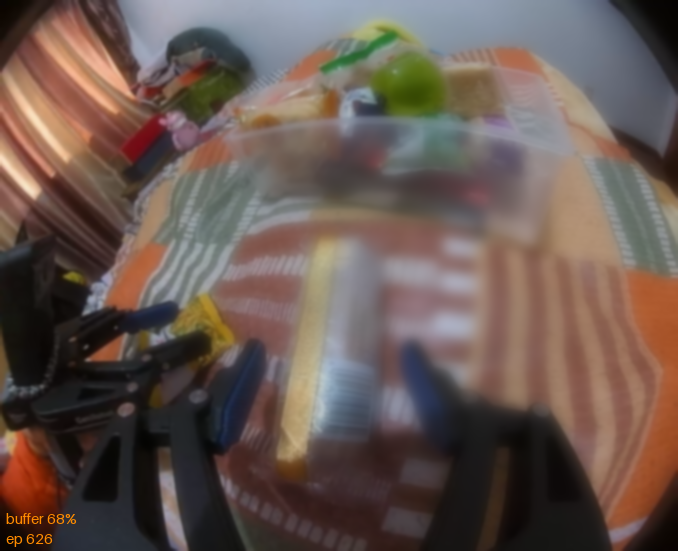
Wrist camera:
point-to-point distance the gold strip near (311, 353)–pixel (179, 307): 17.7 cm.
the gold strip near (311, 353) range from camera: 9.8 cm.
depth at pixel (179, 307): 21.4 cm.
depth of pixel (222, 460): 10.8 cm.
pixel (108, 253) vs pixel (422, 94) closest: Pixel (422, 94).
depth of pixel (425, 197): 15.4 cm.
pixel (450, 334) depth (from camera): 11.6 cm.
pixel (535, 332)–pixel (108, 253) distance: 185.2 cm.
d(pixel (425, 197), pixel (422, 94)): 7.0 cm.
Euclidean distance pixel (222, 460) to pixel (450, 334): 13.7 cm.
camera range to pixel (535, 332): 10.1 cm.
